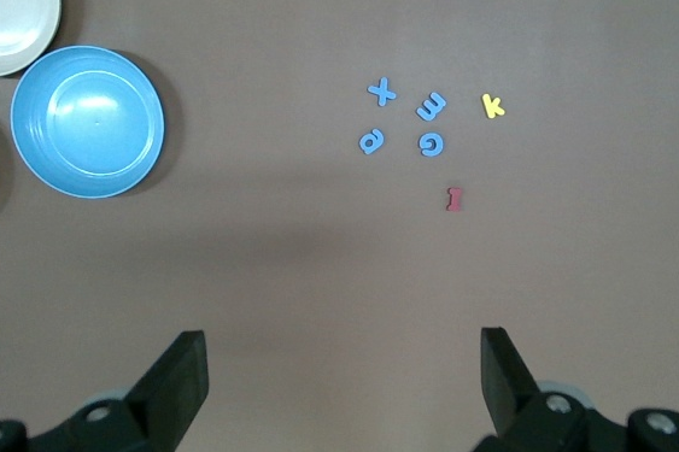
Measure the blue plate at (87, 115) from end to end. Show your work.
Actual size: about 19.6 cm
Edges: (11, 122), (163, 122)
Apparent size = 163 - 11 = 152 px
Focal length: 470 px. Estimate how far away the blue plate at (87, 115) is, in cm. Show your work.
Depth = focal length * actual size / apparent size = 470 * 19.6 / 152 = 60.6 cm
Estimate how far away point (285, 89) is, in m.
0.624
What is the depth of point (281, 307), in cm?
65.8
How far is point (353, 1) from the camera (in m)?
0.612
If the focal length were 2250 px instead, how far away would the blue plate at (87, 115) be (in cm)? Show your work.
Depth = focal length * actual size / apparent size = 2250 * 19.6 / 152 = 290.1 cm
